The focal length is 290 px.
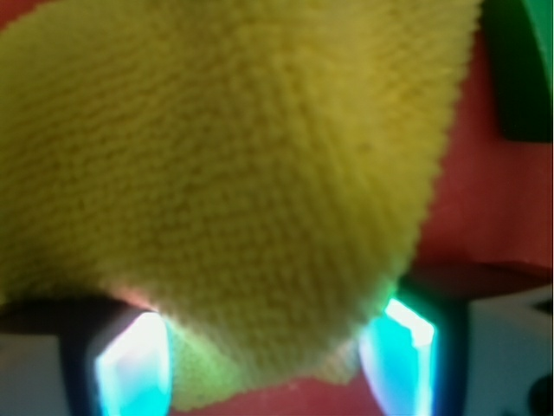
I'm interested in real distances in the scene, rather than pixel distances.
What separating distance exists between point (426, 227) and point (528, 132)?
2.5 cm

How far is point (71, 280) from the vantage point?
49 mm

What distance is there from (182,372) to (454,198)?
0.066 metres

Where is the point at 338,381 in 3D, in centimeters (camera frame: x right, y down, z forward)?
(1.7, 3.8, 6.3)

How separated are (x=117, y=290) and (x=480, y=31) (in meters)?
0.082

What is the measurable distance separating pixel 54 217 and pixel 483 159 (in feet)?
0.263

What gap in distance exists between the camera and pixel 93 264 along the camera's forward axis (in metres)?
0.049

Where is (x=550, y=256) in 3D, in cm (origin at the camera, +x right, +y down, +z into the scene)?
(6.7, 1.0, 5.9)

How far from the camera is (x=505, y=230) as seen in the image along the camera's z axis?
0.057m

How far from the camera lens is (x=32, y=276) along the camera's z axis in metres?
0.049

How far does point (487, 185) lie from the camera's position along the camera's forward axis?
5.4 cm

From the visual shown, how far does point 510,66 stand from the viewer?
0.045 m

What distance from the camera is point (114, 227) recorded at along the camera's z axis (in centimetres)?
4.9

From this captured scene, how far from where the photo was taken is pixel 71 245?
48 millimetres

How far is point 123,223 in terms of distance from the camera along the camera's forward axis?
1.93 inches

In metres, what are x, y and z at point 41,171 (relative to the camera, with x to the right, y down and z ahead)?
(-0.038, -0.007, 0.046)

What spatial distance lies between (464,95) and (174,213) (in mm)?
57
